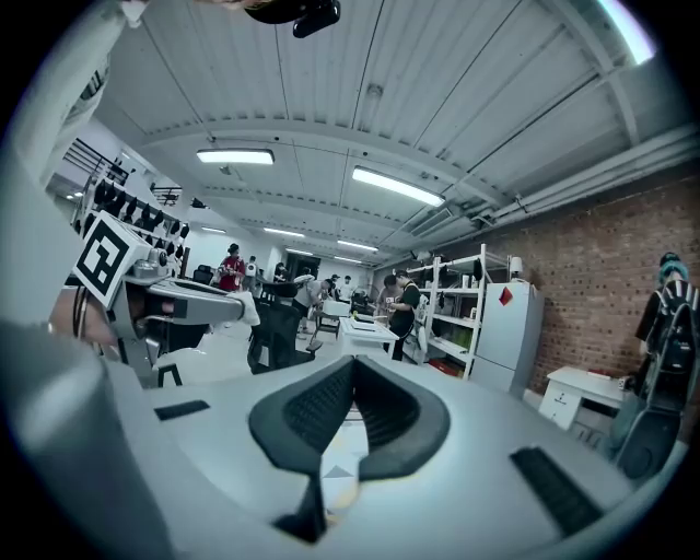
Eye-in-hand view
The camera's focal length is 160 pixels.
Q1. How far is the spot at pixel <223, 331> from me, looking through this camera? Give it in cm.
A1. 260.7 cm

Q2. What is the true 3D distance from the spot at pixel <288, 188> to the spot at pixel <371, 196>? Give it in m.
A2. 1.655 m

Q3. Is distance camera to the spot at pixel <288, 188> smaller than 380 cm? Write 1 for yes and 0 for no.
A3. 1

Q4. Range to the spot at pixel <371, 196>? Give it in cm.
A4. 281.8 cm

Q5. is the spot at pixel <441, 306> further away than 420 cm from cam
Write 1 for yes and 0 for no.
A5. 0

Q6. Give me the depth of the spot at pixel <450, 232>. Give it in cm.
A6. 284.0 cm

